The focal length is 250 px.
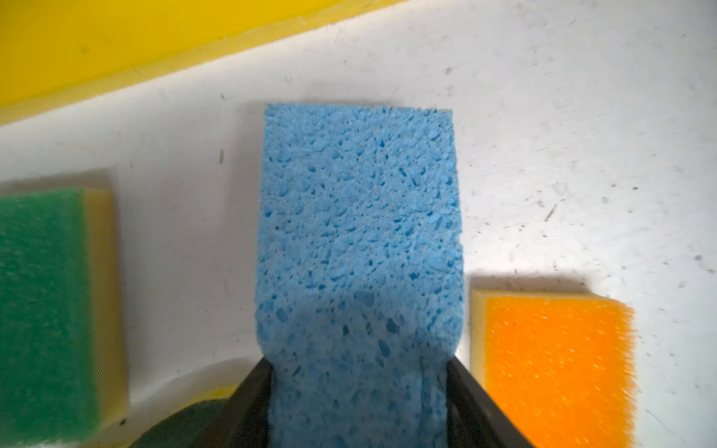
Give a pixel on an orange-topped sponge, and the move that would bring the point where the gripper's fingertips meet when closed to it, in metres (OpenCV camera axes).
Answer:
[555, 369], offset (0.095, 0.016, 0.027)

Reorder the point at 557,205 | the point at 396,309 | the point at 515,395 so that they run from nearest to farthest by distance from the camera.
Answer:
the point at 396,309 < the point at 515,395 < the point at 557,205

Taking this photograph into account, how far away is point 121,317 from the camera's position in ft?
0.462

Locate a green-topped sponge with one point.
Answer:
(42,302)

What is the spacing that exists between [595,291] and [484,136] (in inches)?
3.98

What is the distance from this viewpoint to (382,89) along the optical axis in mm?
143

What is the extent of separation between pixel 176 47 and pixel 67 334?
14.5cm

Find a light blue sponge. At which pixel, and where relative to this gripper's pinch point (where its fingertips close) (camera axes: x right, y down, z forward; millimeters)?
[359,217], offset (1, -51, -5)

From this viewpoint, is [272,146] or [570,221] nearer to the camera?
[272,146]

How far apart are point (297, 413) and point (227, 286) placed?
0.085m

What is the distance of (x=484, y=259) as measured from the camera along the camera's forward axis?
0.461ft

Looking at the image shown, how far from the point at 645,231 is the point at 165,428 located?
0.267 m

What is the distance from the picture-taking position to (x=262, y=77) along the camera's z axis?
143mm

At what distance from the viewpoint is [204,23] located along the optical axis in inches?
5.27

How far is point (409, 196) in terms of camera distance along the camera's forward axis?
0.295ft

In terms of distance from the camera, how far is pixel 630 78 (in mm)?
143

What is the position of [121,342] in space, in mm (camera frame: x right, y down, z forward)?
(-130, 64, 140)

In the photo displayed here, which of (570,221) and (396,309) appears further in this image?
(570,221)

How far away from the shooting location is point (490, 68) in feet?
0.471

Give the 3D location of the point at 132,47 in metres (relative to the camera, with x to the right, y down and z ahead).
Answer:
(-0.119, -0.084, 0.133)
